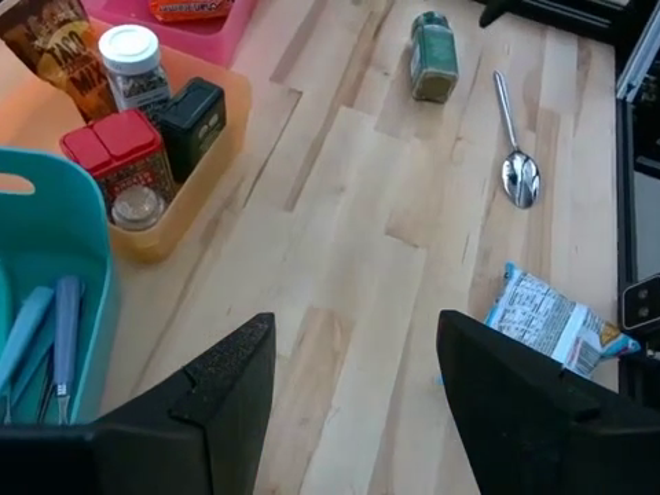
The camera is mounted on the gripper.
Nudging the red-lidded box at (116, 146) so it sits further from the image's vertical centre line means moving it which way, left or right?
=> Left
Which side should I shove the red-lidded box at (116, 146) from, left or right, so it slides out of the frame across the more distant side edge?
=> Left
